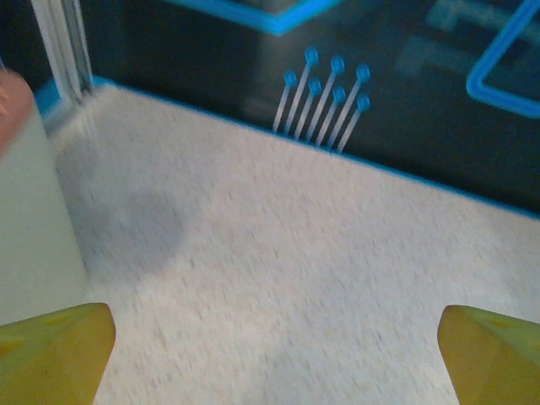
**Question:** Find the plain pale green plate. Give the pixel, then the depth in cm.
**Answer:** Not in view

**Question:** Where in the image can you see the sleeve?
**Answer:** No sleeve visible

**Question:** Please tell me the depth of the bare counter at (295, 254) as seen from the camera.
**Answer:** Approximately 38.3 cm

